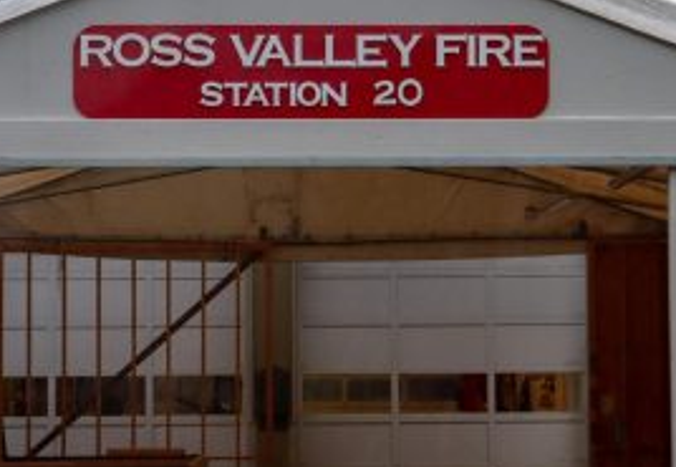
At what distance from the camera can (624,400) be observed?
55.4 feet

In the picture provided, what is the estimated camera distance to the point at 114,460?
599 inches

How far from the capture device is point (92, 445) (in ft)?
56.7

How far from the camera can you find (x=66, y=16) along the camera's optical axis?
9.45 metres

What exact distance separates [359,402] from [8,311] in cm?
370

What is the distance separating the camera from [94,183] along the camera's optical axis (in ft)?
42.5

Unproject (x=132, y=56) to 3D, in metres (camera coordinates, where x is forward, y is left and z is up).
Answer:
(9.46, 1.13, 0.97)

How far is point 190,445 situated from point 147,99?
846 cm

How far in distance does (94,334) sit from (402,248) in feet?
11.4

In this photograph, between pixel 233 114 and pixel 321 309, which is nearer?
pixel 233 114

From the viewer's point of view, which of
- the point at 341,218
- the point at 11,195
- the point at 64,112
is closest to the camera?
the point at 64,112

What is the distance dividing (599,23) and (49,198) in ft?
19.4

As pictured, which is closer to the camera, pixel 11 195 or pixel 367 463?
pixel 11 195

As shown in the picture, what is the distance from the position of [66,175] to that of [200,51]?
2.63 meters

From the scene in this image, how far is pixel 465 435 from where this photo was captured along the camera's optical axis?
17.9 meters

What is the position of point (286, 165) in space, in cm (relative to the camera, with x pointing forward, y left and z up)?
(948, 28, 37)

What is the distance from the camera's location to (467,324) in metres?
18.0

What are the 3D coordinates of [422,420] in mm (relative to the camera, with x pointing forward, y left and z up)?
(17877, -871, -1925)

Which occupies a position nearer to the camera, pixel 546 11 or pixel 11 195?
pixel 546 11

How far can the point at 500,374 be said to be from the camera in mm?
17932

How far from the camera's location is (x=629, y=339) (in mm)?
16898

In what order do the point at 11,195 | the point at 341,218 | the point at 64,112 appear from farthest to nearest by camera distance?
1. the point at 341,218
2. the point at 11,195
3. the point at 64,112

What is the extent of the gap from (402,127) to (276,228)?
631 cm
